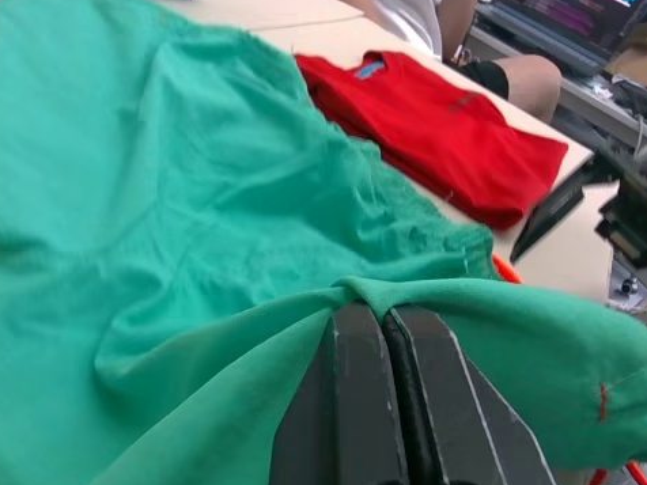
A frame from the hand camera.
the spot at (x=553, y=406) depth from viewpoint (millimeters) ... 104
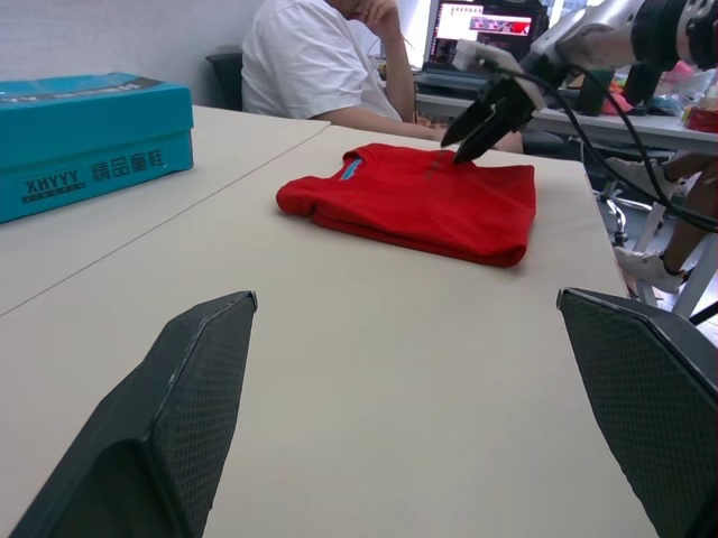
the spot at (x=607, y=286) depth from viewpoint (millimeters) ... 360
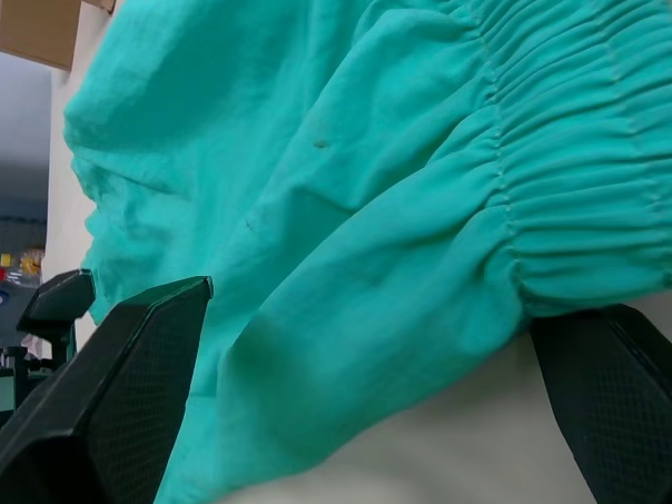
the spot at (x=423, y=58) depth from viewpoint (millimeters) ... 87
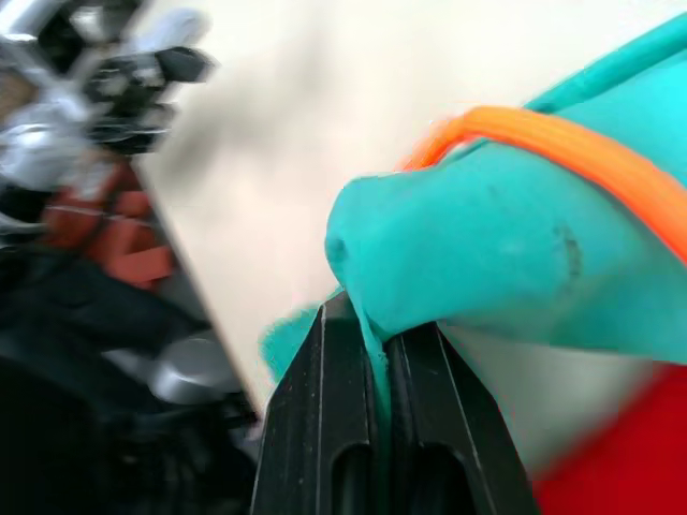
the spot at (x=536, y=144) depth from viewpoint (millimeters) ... 61
